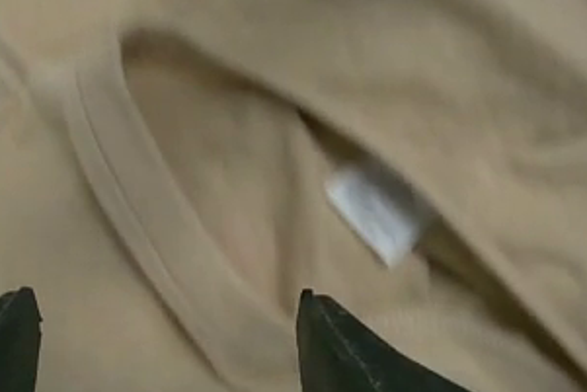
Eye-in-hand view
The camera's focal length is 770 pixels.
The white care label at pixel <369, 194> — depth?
About 24.7 cm.

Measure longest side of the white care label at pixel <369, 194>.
About 3.3 cm.

